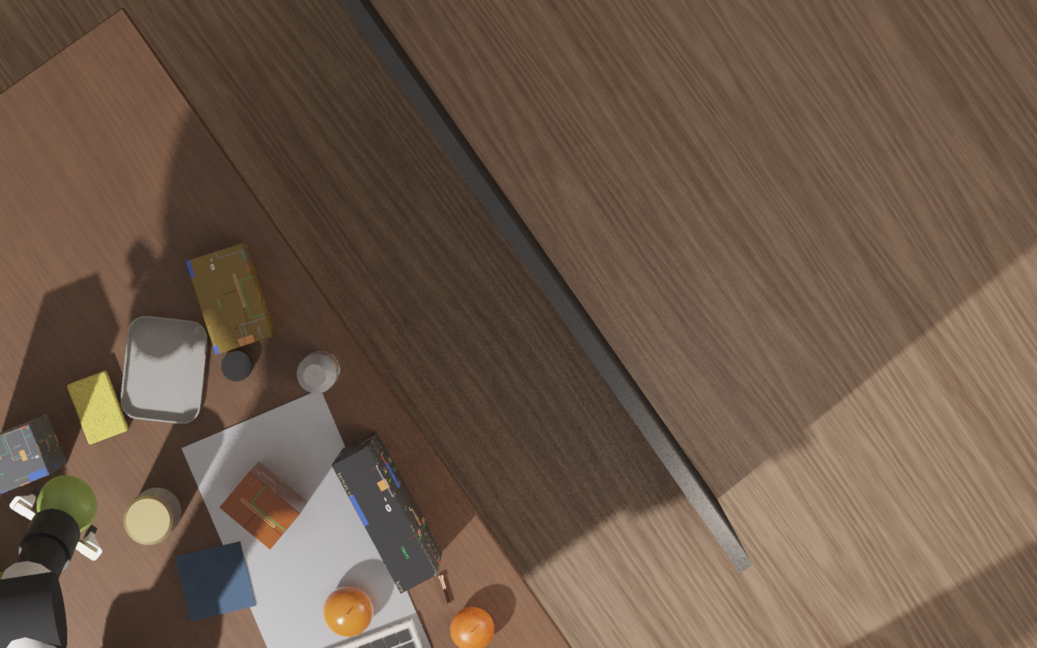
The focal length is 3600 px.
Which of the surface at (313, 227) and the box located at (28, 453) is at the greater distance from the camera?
the surface at (313, 227)
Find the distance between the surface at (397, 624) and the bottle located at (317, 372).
0.38 metres
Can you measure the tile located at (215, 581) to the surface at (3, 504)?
0.31 metres
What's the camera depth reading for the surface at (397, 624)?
4.88 metres
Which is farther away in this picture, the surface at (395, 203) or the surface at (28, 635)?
the surface at (395, 203)
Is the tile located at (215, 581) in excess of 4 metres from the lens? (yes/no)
yes
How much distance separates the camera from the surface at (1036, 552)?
5.54 metres
